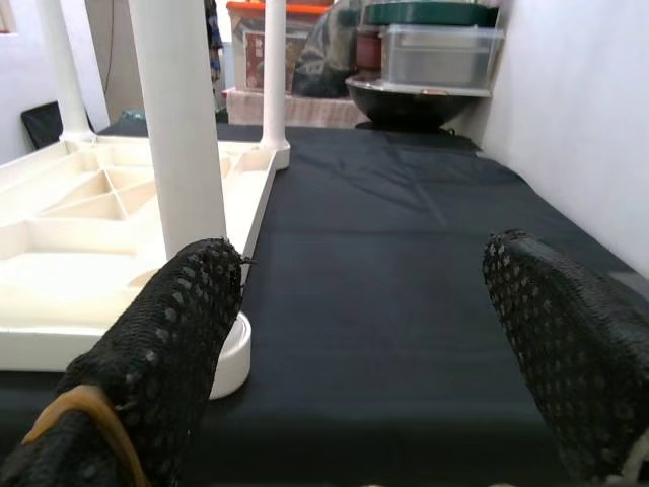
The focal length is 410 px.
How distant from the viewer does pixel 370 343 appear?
323 mm

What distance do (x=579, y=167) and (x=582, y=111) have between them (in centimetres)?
8.6

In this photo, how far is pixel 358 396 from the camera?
276 millimetres

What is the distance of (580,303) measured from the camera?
0.220 ft

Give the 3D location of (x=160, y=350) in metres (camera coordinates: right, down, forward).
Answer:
(-0.025, 0.017, 0.062)

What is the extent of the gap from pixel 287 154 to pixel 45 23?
380 mm

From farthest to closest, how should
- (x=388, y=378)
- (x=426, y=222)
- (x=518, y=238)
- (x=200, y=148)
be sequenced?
1. (x=426, y=222)
2. (x=388, y=378)
3. (x=200, y=148)
4. (x=518, y=238)

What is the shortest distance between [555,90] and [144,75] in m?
0.721

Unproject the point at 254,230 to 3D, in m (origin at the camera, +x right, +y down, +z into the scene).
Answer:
(-0.076, -0.008, 0.438)

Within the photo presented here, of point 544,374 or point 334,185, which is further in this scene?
point 334,185

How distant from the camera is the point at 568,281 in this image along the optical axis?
0.234ft

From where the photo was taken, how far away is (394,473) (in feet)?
0.858

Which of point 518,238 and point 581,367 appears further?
point 518,238

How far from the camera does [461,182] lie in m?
0.689

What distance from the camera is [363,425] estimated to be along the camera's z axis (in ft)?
0.851

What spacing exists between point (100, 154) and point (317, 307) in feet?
1.546

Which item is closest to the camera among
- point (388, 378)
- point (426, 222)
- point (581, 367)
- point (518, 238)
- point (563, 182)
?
point (581, 367)

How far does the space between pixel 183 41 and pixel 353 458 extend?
0.246 m

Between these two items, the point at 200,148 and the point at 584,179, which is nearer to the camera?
the point at 200,148

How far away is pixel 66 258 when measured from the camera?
15.69 inches

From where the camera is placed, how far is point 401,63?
98.4cm

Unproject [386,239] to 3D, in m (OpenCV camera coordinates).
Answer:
(0.071, 0.002, 0.488)

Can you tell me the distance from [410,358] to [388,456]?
73mm
